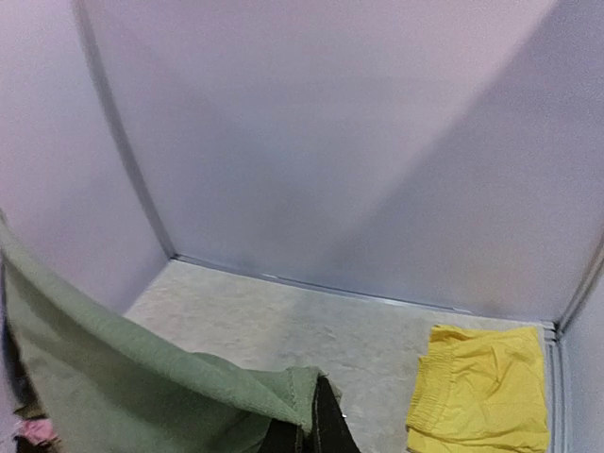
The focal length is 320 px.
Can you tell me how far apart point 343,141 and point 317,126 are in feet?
0.18

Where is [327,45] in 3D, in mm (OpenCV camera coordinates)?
(40, -292, 468)

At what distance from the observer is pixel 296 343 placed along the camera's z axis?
0.69 m

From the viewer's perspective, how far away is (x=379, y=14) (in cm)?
40.4

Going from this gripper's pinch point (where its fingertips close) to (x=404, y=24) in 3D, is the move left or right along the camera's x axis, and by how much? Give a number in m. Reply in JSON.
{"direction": "right", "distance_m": 0.149}

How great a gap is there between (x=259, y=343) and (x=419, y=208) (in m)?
0.46

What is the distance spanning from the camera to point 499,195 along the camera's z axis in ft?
1.63

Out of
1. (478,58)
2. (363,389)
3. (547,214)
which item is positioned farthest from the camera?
(363,389)

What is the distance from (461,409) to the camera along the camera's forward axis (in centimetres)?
45.8

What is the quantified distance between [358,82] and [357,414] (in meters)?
0.51

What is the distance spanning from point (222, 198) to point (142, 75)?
37.3 centimetres

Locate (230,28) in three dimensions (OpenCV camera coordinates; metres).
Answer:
(-0.134, -0.361, 0.506)

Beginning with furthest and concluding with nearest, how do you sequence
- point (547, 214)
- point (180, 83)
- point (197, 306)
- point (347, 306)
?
point (197, 306)
point (347, 306)
point (180, 83)
point (547, 214)

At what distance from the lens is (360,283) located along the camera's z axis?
776 mm

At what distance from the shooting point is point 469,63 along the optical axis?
0.39m

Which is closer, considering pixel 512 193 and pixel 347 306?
pixel 512 193

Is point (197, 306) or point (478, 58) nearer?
point (478, 58)

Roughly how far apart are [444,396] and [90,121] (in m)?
1.04

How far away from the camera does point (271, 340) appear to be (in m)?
0.71

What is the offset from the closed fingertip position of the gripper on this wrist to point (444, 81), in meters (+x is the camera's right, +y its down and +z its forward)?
(0.214, -0.273, 0.336)

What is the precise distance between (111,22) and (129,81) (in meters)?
0.17

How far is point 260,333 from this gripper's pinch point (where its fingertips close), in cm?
67.2

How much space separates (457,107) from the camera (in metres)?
0.44

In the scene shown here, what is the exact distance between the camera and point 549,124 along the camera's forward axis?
1.267 feet

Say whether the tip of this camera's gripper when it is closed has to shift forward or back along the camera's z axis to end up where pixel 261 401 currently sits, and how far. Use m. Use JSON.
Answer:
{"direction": "back", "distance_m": 0.017}

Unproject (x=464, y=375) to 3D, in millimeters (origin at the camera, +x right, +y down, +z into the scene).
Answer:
(307, 285, 515)

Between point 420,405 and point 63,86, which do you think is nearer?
point 420,405
